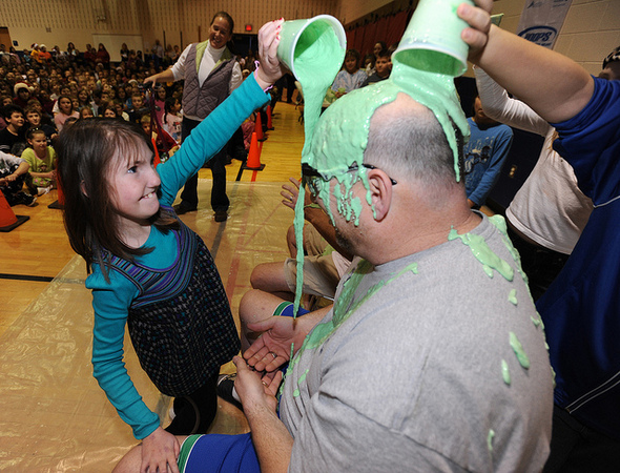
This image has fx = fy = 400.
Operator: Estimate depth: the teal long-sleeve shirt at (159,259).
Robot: 88.4 centimeters, roughly.
